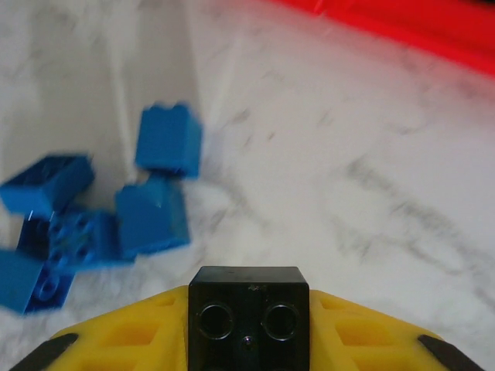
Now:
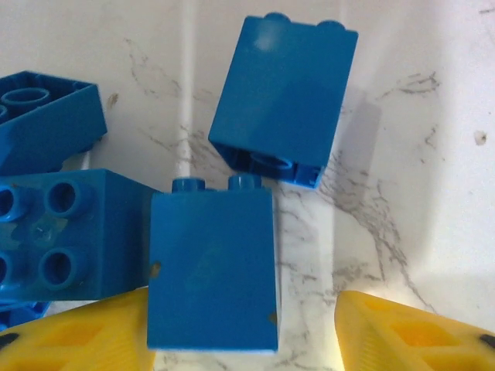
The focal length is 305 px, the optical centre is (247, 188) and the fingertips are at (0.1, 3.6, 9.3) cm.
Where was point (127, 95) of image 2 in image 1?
[97, 154]
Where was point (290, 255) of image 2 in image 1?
[191, 213]
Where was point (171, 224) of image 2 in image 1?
[125, 203]
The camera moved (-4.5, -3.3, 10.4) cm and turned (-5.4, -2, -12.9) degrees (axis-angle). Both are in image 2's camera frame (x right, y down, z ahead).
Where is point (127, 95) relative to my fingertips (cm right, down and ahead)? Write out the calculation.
In image 1: (97, 154)
Lens distortion: small
With the camera's turn undone = (97, 154) rotated by (5.4, 2, 12.9) degrees = (122, 94)
Disparity in x = 122 - 127 = -5 px, too small to triangulate
Depth by eye ≈ 12.2 cm
Right of the camera = (x - centre x) × depth / focal length = (127 - 247) × 12.2 / 305 = -4.8 cm
Down from the camera = (y - centre y) × depth / focal length = (95 - 188) × 12.2 / 305 = -3.7 cm
From the fingertips = (right, down, depth) - fingertips = (-4.8, -3.7, 12.2) - (0.1, 3.6, 9.3) = (-4.9, -7.3, 2.9) cm
Would closing now pinch that exact spot? no
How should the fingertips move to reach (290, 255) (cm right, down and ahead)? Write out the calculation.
In image 1: (191, 213)
Lens distortion: small
With the camera's turn undone = (191, 213) rotated by (5.4, 2, 12.9) degrees = (201, 173)
Disparity in x = 201 - 290 = -89 px
Pixels from centre = 201 - 247 = -46 px
Depth = (focal length × move right - pixels from centre × move ahead) / disparity = (305 × (-4.5) - (-46) × 10.4) / (-89) = (-1372.5 - (-478.4)) / (-89) = -894.1 / (-89) = 10.0 cm
Right of the camera = (x - centre x) × depth / focal length = (290 - 247) × 10.0 / 305 = 1.4 cm
Down from the camera = (y - centre y) × depth / focal length = (255 - 188) × 10.0 / 305 = 2.2 cm
From the fingertips = (right, down, depth) - fingertips = (1.4, 2.2, 10.0) - (0.1, 3.6, 9.3) = (1.3, -1.4, 0.7) cm
Would closing now pinch that exact spot? maybe
